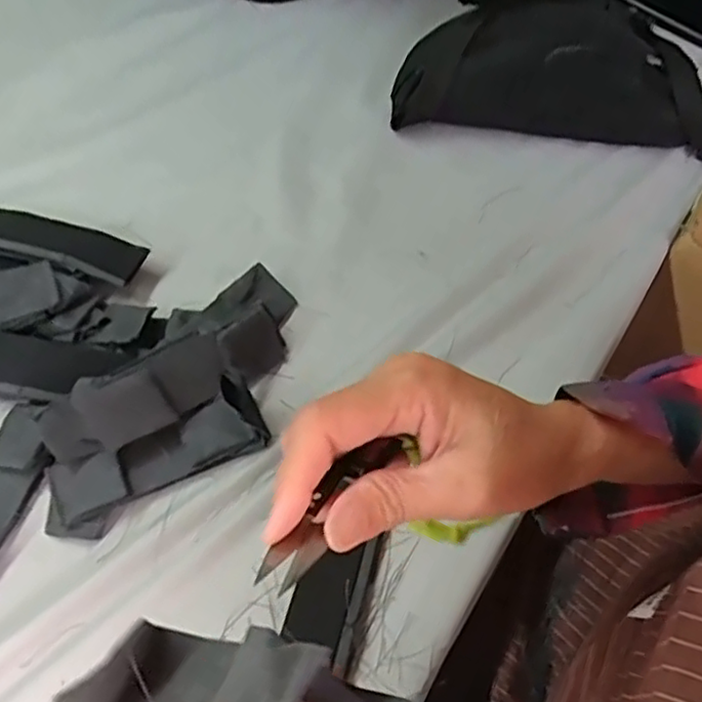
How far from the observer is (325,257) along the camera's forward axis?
618mm

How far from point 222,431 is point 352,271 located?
188 mm

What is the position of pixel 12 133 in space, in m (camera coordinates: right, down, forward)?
(-0.333, -0.214, 0.754)

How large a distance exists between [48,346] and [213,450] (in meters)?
0.159

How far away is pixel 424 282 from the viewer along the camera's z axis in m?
0.589

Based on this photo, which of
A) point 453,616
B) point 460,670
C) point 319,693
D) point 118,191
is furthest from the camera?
point 118,191

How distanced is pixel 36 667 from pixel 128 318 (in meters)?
0.265

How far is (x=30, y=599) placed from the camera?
0.496 metres

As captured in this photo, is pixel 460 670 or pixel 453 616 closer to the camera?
pixel 453 616

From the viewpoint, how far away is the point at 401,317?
570 millimetres

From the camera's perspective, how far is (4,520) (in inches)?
20.76

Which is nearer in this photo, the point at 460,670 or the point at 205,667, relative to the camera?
the point at 205,667

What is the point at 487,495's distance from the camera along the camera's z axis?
0.756ft

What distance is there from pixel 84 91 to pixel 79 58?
0.174 ft

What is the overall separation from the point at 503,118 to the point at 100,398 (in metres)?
0.430

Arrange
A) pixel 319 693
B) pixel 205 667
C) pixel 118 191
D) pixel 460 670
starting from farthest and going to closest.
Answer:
pixel 118 191 → pixel 460 670 → pixel 205 667 → pixel 319 693

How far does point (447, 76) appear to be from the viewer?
64.0 centimetres

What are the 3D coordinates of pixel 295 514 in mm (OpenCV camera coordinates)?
(-18, 55, 226)

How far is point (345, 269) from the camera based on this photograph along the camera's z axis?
0.612 m

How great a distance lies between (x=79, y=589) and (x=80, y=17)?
0.635m

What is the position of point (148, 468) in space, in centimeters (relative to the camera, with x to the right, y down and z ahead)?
(-14.8, 9.0, 52.2)

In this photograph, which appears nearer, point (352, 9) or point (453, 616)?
point (453, 616)

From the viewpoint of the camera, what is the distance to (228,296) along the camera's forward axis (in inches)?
22.08
